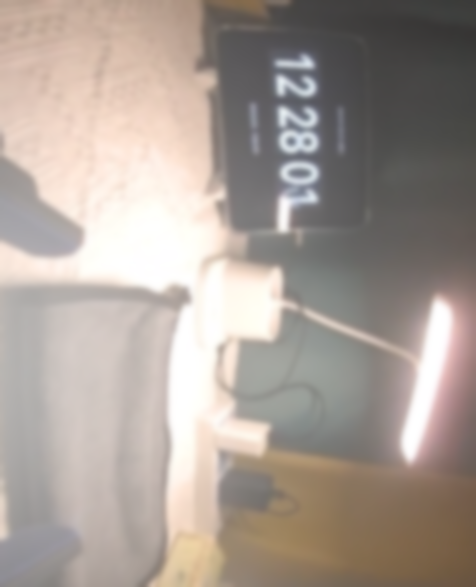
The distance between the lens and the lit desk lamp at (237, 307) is twenty inches.
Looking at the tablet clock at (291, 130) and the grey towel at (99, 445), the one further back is the tablet clock.
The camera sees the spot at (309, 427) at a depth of twenty-one inches.
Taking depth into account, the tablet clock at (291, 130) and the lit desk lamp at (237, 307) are nine inches apart.
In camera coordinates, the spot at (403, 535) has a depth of nineteen inches.
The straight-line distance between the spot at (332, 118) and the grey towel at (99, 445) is seventeen inches.
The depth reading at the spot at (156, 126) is fourteen inches.
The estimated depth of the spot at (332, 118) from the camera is eighteen inches.
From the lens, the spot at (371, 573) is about eighteen inches away.
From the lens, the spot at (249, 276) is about twenty inches away.
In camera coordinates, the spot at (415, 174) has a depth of twenty inches.
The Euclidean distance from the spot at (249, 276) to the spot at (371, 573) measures seventeen inches.
